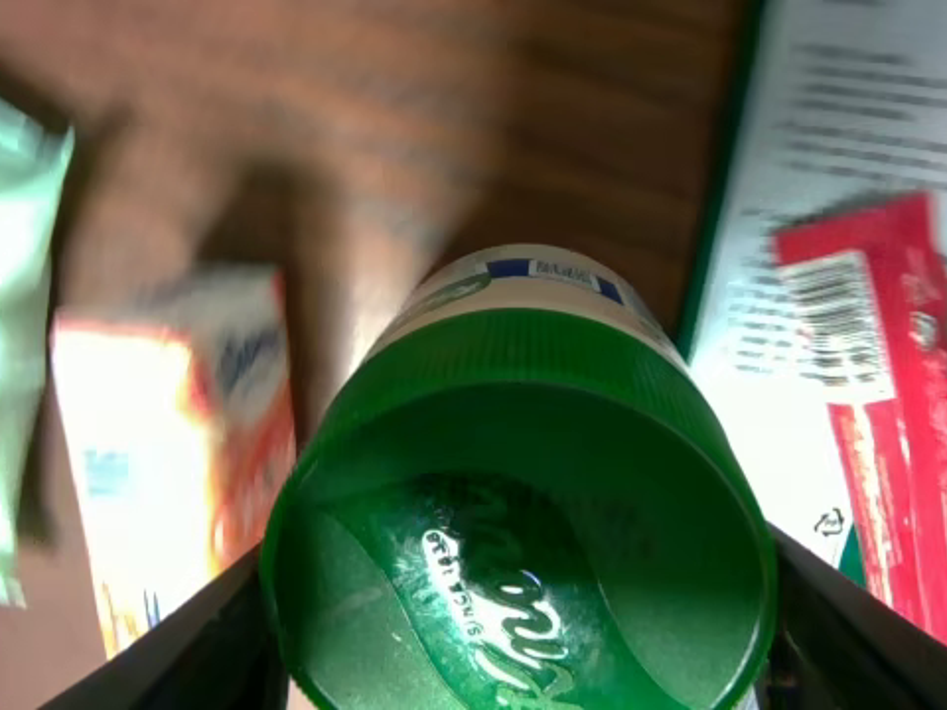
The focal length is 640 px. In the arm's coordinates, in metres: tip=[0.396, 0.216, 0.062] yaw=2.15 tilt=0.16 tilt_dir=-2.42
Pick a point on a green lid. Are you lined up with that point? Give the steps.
Green lid: pixel (517, 553)
Going straight down, the gripper lands at: (499, 585)
Gap right in the image ≈ 0.002 m
Gap up in the image ≈ 0.016 m
Image right, in the arm's axes = (cos(yaw), sin(yaw)) = (cos(2.15), sin(2.15)) = (-0.547, 0.837)
Image up, in the arm's axes = (-sin(yaw), cos(yaw)) = (-0.837, -0.547)
Move = gap right · image right + gap up · image up = 0.002 · (-0.547, 0.837) + 0.016 · (-0.837, -0.547) = (-0.014, -0.007) m
Goal = tip + move = (0.396, 0.216) + (-0.014, -0.007) = (0.382, 0.209) m
Length of the move = √((-0.014)² + (-0.007)²) = 0.016 m
Lined up (within 0.02 m)? 0.016 < 0.02, so yes
